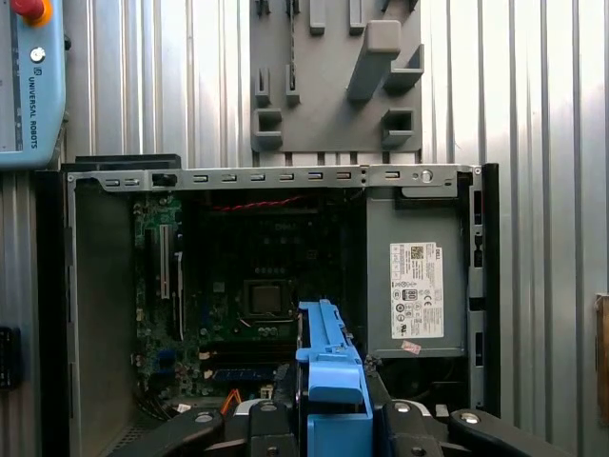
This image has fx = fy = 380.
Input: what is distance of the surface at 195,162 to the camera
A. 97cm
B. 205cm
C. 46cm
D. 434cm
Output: C
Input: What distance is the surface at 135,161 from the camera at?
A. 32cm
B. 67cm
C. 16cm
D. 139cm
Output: A
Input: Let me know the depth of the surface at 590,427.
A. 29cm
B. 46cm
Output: B
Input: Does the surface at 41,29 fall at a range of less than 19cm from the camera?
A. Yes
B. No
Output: B
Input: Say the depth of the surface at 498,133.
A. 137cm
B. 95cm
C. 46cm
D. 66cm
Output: C
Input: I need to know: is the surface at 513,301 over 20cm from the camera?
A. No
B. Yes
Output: B
